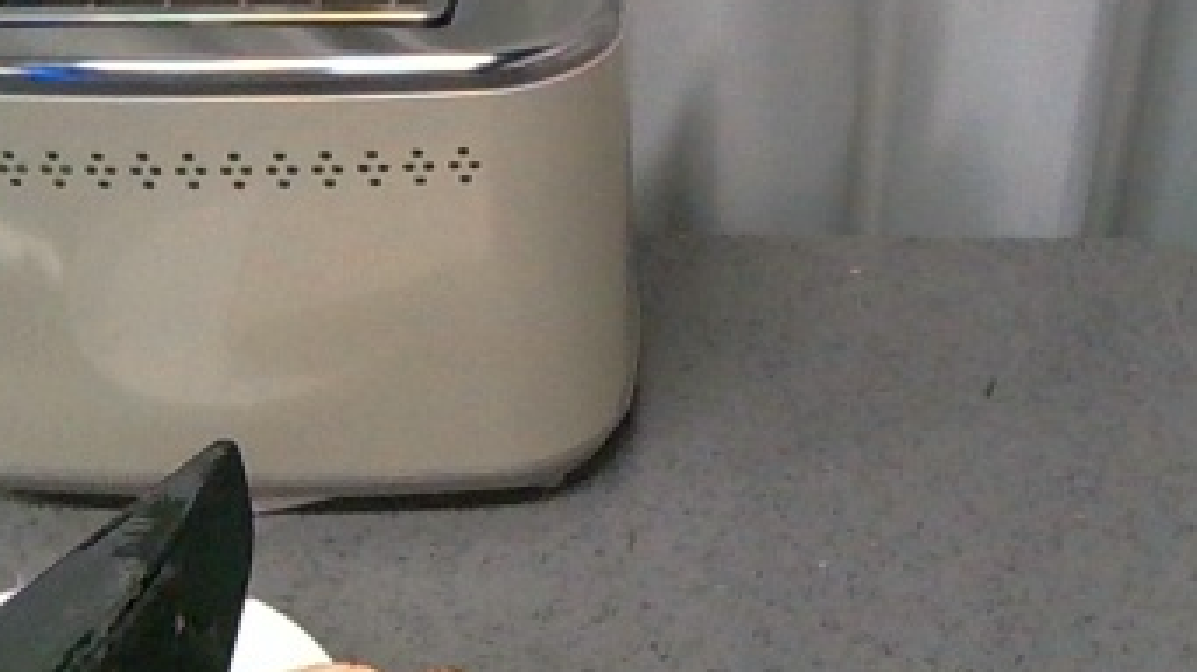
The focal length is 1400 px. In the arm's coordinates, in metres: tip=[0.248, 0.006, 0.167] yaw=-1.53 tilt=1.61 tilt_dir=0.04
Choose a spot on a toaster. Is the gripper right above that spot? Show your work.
Toaster: pixel (253, 166)
Spot straight below the gripper: below the picture
Offset right in the picture ~ -0.137 m
Offset up in the picture ~ 0.282 m
Picture right, in the arm's axes = (cos(yaw), sin(yaw)) = (cos(-1.53), sin(-1.53)) = (0.041, -0.999)
Picture up, in the arm's axes = (-sin(yaw), cos(yaw)) = (0.999, 0.041)
Move = offset right * picture right + offset up * picture up = -0.137 * (0.041, -0.999) + 0.282 * (0.999, 0.041) = (0.276, 0.148) m
Goal = tip + move = (0.248, 0.006) + (0.276, 0.148) = (0.524, 0.154) m
Length of the move = sqrt(0.276**2 + 0.148**2) = 0.313 m
Lined up (within 0.02 m)? 0.313 >= 0.02, so no
